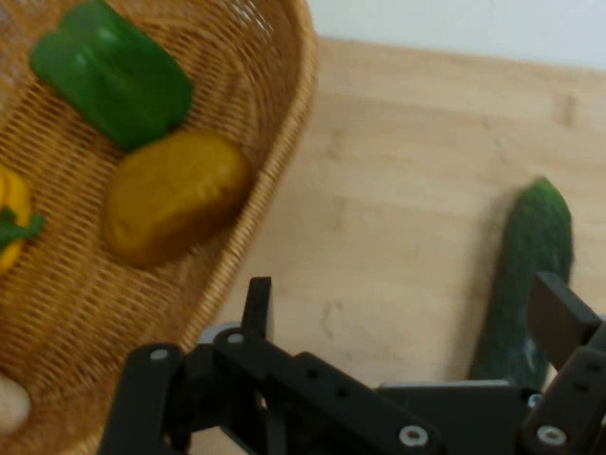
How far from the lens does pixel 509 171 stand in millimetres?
379

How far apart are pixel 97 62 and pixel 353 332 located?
8.22 inches

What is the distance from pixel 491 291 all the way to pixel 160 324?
0.661 feet

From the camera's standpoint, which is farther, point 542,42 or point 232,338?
point 542,42

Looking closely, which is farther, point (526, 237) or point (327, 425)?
point (526, 237)

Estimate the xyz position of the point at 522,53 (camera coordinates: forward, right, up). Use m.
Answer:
(0.407, 0.153, 0.122)

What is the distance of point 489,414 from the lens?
11.3 cm

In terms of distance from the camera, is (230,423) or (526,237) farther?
(526,237)

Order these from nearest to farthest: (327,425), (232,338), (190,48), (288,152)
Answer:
(327,425) → (232,338) → (288,152) → (190,48)

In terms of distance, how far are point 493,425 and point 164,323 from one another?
27.0cm

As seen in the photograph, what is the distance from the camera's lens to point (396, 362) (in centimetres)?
34.0

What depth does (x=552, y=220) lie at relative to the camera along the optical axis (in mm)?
351

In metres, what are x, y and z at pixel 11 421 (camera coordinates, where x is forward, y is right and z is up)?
(0.326, -0.162, -0.109)

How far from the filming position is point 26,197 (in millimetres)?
352

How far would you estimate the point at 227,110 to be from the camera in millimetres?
381

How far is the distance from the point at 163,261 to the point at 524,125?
0.825 feet

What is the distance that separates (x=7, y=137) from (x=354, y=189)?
0.24 metres

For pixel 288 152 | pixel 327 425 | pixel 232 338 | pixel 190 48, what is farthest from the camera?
pixel 190 48

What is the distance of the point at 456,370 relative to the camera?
0.34 metres

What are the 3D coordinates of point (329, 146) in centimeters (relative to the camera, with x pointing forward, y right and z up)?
(39.6, 1.8, 5.6)

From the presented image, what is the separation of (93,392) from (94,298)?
0.06 metres

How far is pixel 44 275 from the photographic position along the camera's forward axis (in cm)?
36.9

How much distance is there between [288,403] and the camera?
0.12 meters
